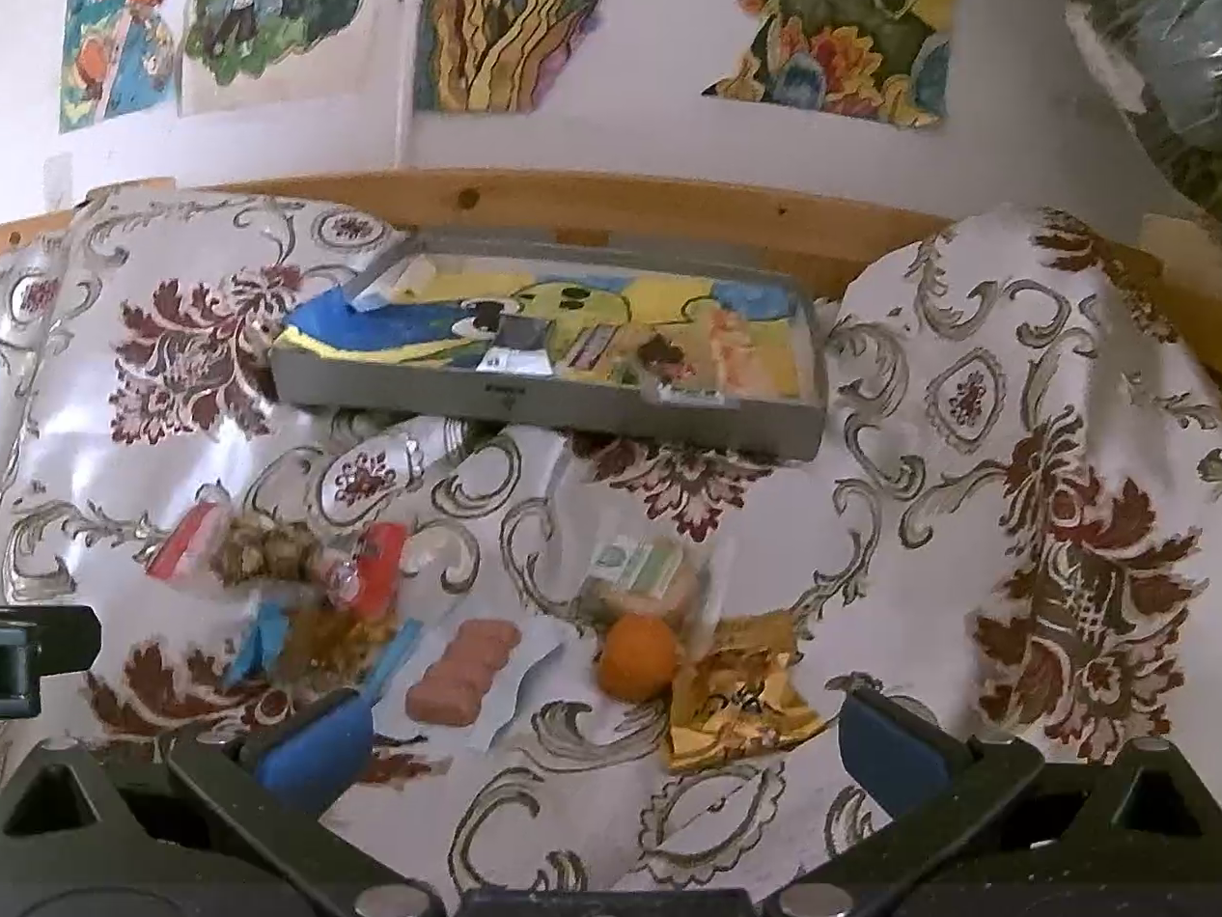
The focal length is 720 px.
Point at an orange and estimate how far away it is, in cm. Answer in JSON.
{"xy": [641, 653], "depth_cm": 30.0}
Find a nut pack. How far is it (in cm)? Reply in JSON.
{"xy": [278, 554], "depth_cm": 33.5}
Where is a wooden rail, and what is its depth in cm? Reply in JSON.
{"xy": [598, 203], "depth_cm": 60.1}
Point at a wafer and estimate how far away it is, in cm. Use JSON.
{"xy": [465, 673], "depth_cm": 29.9}
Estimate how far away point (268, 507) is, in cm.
40.7
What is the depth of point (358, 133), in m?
0.649
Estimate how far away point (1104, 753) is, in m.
0.205
